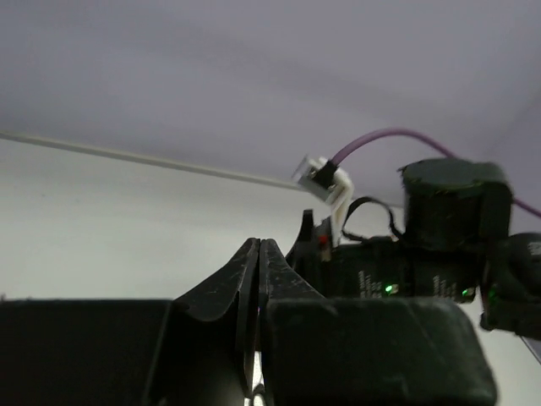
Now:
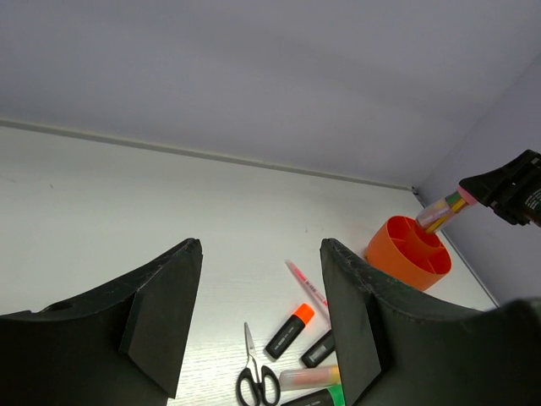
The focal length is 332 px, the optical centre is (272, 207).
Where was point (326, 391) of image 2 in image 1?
out of view
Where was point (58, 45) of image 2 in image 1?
[94, 71]
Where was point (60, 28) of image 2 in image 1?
[97, 57]
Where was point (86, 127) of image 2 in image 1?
[114, 146]
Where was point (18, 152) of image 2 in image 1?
[52, 169]
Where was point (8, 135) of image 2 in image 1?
[44, 153]
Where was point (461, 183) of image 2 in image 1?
moved
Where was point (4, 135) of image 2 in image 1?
[41, 153]
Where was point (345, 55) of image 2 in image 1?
[361, 81]
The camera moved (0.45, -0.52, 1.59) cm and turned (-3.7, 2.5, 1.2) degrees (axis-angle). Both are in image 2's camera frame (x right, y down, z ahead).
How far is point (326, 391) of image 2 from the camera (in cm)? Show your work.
Same point in image 1: out of view, so can't triangulate
Depth: about 44.9 cm
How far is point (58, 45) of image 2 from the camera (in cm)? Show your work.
Same point in image 1: (94, 71)
Lens distortion: small
With the camera's turn undone = (94, 71) rotated by (3.7, -2.5, -1.2) degrees = (66, 46)
Shift in x = 66 - 58 = 8 px, too small to triangulate
Depth: about 54.7 cm
